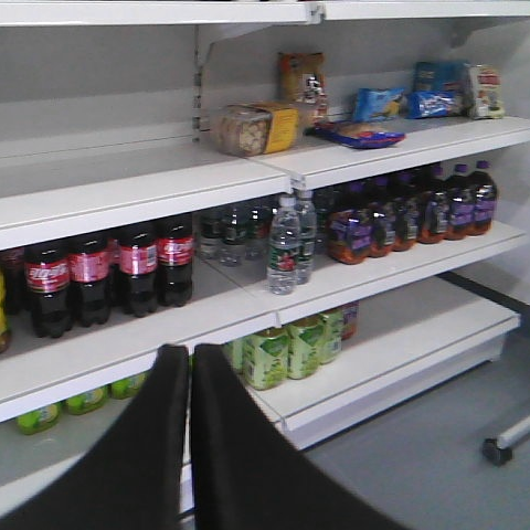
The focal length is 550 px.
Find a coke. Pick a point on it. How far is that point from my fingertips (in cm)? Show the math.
Where the fingertips would meet: at (190, 384), depth ≈ 12.0 cm
Coke: at (45, 258), depth ≈ 98.6 cm
Forward = object depth - fingertip depth = 98.6 - 12.0 = 86.6 cm
Right of the fingertips ≈ -26.0 cm
Down from the fingertips ≈ -1.1 cm
Distance = √(forward² + right² + down²) = √(86.6² + (-26.0)² + (-1.1)²) = 90.4 cm
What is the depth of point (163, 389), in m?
0.094
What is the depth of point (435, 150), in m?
1.210
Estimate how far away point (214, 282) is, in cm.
126.8
